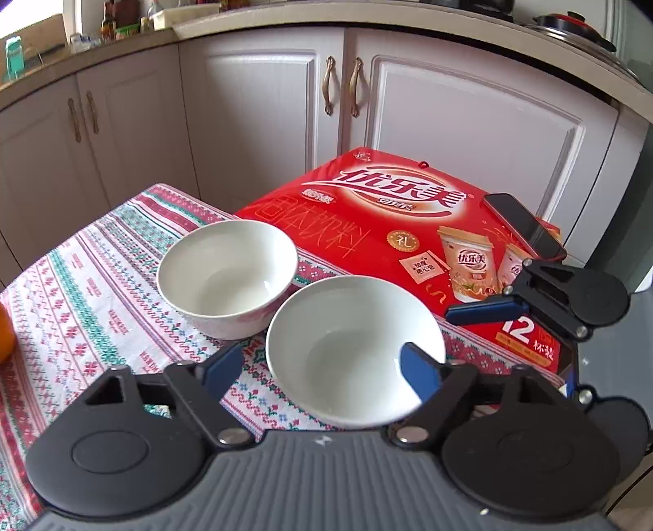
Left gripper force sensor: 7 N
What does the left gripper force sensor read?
The left gripper force sensor reads 7 N.
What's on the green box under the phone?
The box is red, not green; it shows Chinese writing and pictures of packaged food.
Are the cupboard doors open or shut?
The cupboard doors under the counter are shut.
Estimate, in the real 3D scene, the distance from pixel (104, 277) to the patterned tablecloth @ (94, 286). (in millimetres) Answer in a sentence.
My estimate is 17 millimetres.
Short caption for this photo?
Robot grippers near bowls on a kitchen table
